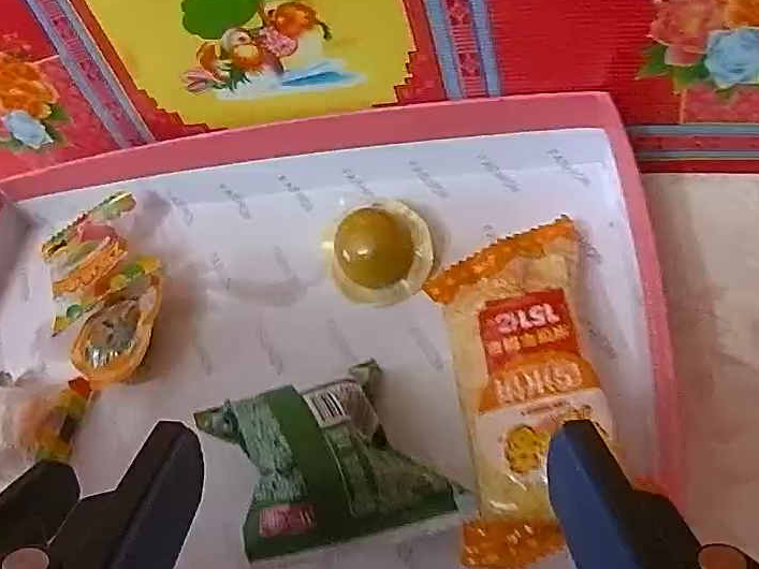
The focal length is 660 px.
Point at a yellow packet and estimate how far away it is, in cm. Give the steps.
Location: (523, 375)
Opposite edges: (460, 403), (599, 384)
Apparent size = sqrt((599 - 460)**2 + (403 - 384)**2) = 140 px
True size ~ 3.7 cm
Depth = focal length * true size / apparent size = 660 * 3.7 / 140 = 17.4 cm
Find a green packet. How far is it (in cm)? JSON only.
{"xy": [332, 481], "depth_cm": 14.8}
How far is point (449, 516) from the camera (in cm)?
15.4
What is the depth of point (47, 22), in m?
0.219
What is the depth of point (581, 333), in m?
0.173
